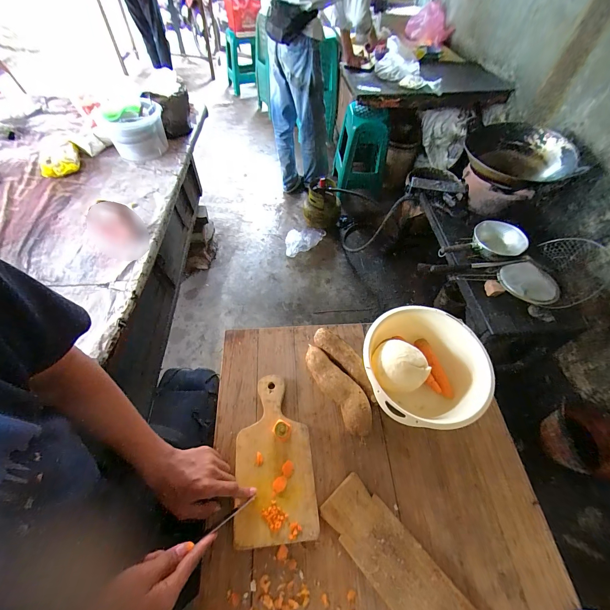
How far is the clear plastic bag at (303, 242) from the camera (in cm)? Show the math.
Edges: (285, 238), (323, 238)
Physical size ≈ 24.9 cm
Size in the image = 323 - 285 = 38 px
Focal length ≈ 280 px
Depth = focal length × physical size / size in the image = 280 × 24.9 / 38 = 183.5 cm
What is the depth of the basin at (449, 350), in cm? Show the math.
Edges: (364, 365), (493, 366)
Physical size ≈ 27.1 cm
Size in the image = √((493 - 364)² + (366 - 365)²) = 129 px
Depth = focal length × physical size / size in the image = 280 × 27.1 / 129 = 58.8 cm
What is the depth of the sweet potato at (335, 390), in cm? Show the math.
Edges: (309, 344), (368, 434)
Physical size ≈ 22.6 cm
Size in the image = √((368 - 309)² + (434 - 344)²) = 108 px
Depth = focal length × physical size / size in the image = 280 × 22.6 / 108 = 58.6 cm
